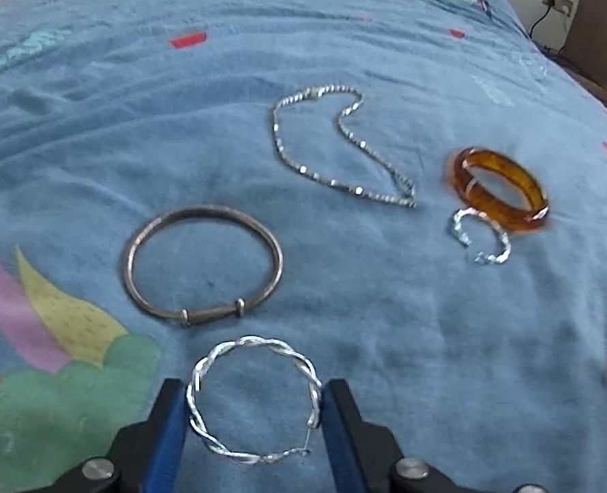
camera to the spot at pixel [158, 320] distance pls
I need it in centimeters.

Approximately 16 centimeters

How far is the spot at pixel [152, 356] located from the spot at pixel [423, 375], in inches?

Approximately 4 inches

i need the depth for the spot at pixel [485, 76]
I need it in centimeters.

Approximately 50 centimeters

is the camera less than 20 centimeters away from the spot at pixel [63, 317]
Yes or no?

Yes

